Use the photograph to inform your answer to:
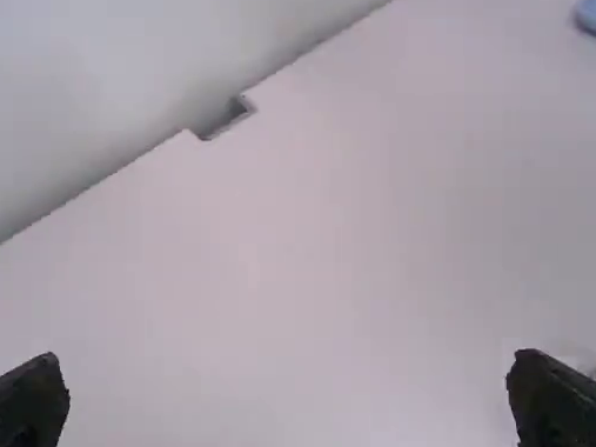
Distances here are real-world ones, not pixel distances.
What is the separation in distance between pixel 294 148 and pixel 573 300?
9.87 inches

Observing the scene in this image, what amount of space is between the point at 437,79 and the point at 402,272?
0.224 metres

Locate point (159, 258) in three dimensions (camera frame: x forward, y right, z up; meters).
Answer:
(0.365, -0.111, -0.028)

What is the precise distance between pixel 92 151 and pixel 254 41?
19.4cm

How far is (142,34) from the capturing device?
14.89 inches

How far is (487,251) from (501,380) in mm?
96

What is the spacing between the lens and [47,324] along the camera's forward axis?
13.33 inches

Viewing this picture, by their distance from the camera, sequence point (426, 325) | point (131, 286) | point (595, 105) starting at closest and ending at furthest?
point (426, 325)
point (131, 286)
point (595, 105)

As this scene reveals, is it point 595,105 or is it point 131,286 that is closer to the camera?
point 131,286

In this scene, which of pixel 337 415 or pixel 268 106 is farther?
pixel 268 106

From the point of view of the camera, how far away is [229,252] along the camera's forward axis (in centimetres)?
36.4

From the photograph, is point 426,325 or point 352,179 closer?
point 426,325

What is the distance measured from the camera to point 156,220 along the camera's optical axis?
386 mm

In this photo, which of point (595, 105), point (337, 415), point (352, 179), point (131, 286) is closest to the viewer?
point (337, 415)

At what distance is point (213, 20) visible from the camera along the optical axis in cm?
41.5

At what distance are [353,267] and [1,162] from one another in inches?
11.64

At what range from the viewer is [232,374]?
311 millimetres

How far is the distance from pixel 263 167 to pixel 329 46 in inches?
7.17

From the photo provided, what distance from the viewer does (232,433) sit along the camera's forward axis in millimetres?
291

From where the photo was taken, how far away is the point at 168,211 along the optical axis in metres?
0.391

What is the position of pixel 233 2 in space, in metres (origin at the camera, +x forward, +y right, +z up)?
(0.417, -0.060, 0.205)

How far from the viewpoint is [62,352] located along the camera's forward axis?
32.6cm

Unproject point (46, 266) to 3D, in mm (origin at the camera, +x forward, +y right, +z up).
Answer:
(367, -205, -35)
